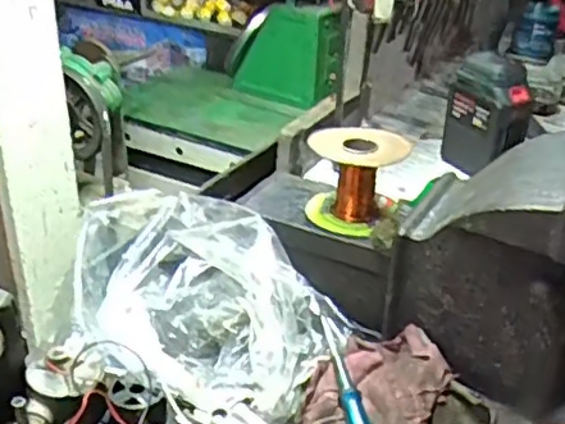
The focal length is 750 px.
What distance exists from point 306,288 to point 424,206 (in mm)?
146

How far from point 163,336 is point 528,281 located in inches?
15.18

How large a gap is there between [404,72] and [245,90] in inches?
15.00

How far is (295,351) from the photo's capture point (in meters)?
0.704

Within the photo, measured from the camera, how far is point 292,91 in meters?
1.514

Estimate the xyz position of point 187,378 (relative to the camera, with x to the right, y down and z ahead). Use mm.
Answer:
(-88, 156, 699)

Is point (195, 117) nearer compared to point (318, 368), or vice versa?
point (318, 368)

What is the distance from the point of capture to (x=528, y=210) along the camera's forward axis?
579mm

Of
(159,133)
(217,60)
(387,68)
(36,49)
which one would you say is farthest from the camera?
(217,60)

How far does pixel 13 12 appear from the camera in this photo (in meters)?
0.825

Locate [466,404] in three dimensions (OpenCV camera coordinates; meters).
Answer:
(0.168, 0.175, 0.665)

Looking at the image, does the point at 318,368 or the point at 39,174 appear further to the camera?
the point at 39,174

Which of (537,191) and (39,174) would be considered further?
(39,174)

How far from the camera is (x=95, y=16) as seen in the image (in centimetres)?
188.8

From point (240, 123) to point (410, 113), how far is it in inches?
13.08

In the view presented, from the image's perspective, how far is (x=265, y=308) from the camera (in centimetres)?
72.5

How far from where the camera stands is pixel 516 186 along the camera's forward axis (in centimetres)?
61.3

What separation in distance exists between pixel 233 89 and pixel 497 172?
971mm

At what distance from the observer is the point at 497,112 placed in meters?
1.073

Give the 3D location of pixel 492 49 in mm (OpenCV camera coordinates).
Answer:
(301, -232, 1073)

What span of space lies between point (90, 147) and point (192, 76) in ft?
1.926

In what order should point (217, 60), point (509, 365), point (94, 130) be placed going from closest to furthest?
point (509, 365) → point (94, 130) → point (217, 60)

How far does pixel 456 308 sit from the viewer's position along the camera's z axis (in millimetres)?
674
